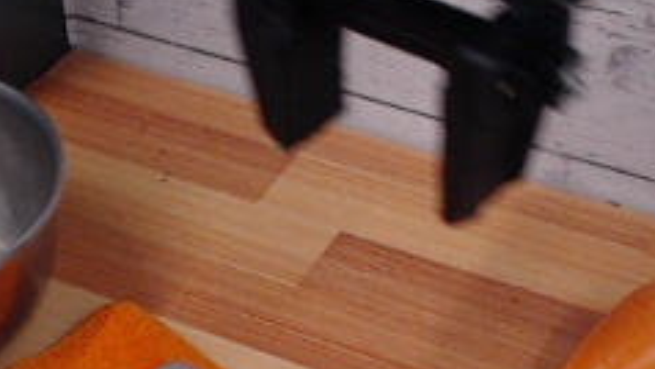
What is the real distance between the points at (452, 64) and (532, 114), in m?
0.034
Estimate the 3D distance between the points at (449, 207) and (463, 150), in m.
0.020
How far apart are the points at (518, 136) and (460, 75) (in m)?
0.037
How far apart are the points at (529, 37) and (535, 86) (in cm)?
1.1
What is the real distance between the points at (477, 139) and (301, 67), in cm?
6.3
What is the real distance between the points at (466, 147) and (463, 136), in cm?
0.3
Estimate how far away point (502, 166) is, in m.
0.414
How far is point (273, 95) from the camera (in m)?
0.428
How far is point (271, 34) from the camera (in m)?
0.414
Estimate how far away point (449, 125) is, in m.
0.392
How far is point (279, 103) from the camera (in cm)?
42.9
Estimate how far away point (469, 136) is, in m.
0.390
